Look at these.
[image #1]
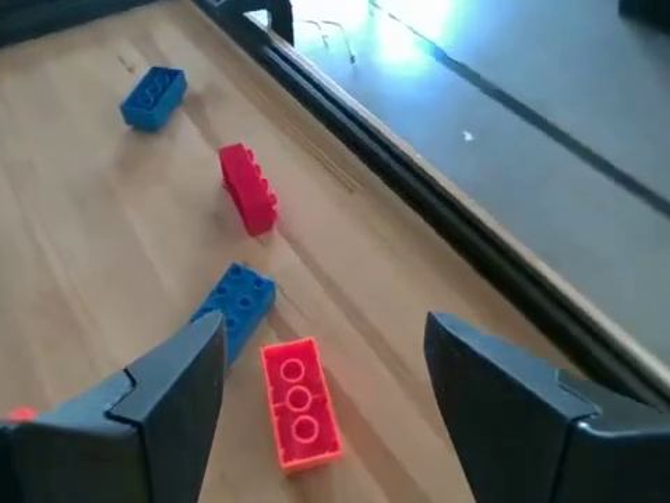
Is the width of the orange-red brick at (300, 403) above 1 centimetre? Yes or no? yes
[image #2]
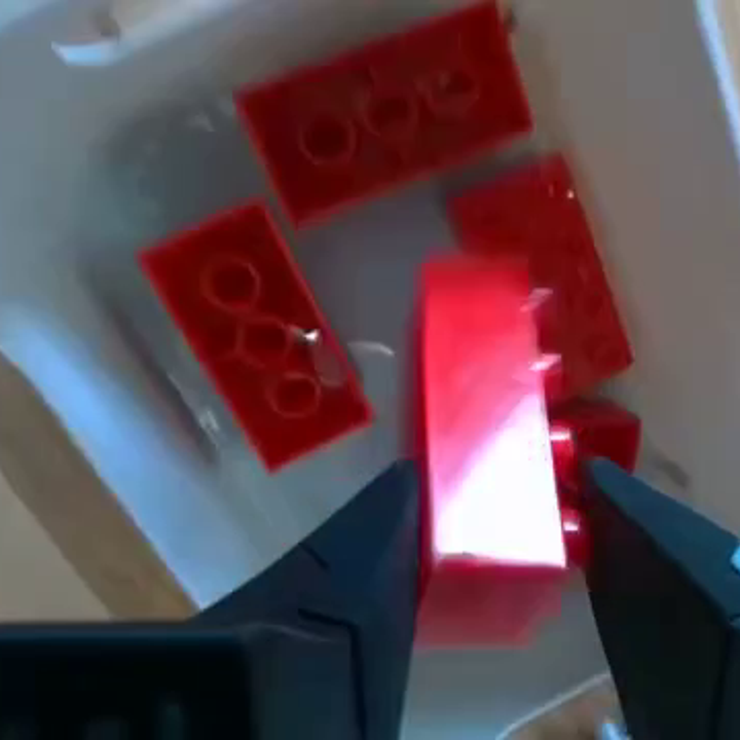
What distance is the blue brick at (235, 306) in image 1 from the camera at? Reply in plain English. From where the picture was taken, the blue brick at (235, 306) in image 1 is about 27.8 centimetres away.
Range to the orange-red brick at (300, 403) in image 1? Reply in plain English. Along the camera's viewing axis, the orange-red brick at (300, 403) in image 1 is 24.5 centimetres out.
